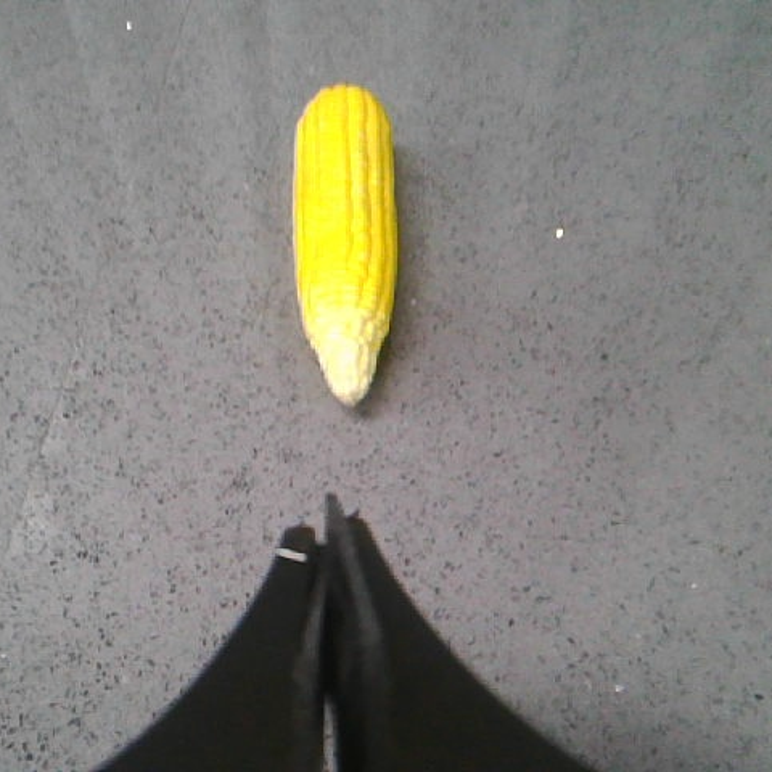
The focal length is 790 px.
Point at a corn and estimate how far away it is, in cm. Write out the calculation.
Pixel: (346, 237)
Edge pixels: (295, 246), (396, 246)
Size in the image = 396 - 295 = 101 px
Real size ≈ 4.5 cm
Depth = focal length * real size / size in the image = 790 * 4.5 / 101 = 35.2 cm
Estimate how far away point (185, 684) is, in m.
0.270
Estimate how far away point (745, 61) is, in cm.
49.1
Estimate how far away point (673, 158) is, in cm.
43.5
